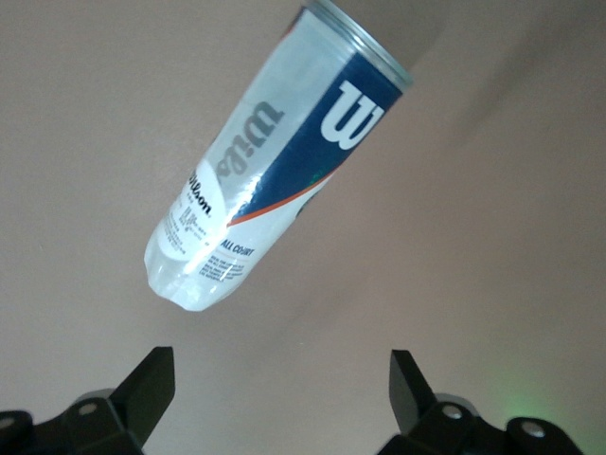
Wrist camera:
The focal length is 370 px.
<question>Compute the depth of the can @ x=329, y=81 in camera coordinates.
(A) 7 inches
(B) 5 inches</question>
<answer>A</answer>
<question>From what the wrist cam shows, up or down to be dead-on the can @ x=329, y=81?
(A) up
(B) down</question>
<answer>A</answer>
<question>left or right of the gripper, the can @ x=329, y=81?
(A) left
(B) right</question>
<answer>B</answer>
